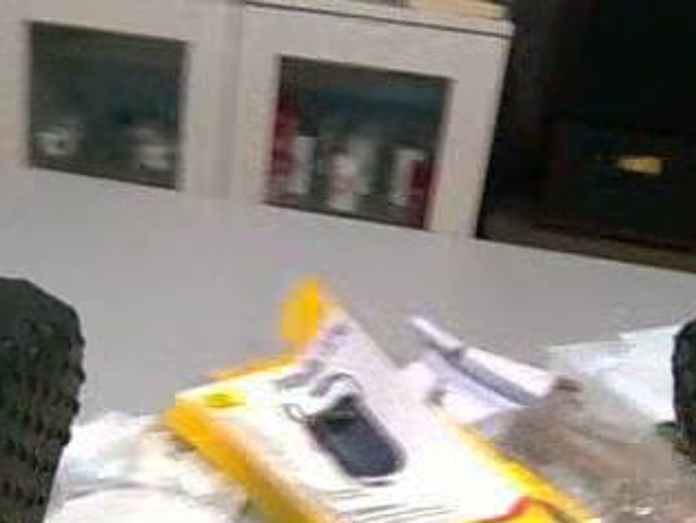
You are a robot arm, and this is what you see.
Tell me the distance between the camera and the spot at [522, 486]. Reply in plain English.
Roughly 36 cm from the viewpoint.
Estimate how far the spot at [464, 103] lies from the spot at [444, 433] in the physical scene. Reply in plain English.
85 cm or so.
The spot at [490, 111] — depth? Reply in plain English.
I'd say 117 cm.
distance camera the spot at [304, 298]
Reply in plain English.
Its depth is about 46 cm.
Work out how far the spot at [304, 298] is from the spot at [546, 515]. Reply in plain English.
It's about 17 cm.
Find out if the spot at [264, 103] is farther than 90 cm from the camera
Yes
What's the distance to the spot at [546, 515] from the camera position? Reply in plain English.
It's roughly 35 cm from the lens.
